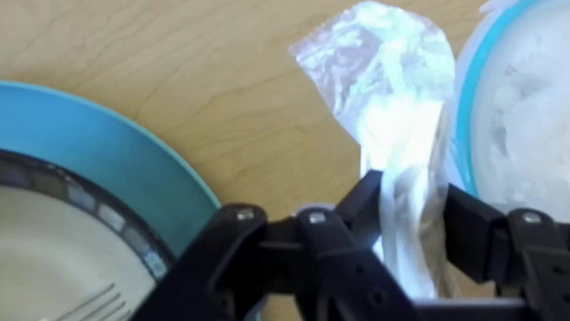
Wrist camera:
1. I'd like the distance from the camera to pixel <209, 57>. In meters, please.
0.261
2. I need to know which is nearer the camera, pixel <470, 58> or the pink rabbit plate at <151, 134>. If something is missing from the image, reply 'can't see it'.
can't see it
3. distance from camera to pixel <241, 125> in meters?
0.263
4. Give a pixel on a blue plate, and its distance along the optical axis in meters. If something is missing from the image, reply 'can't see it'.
<52, 128>, 0.237 m
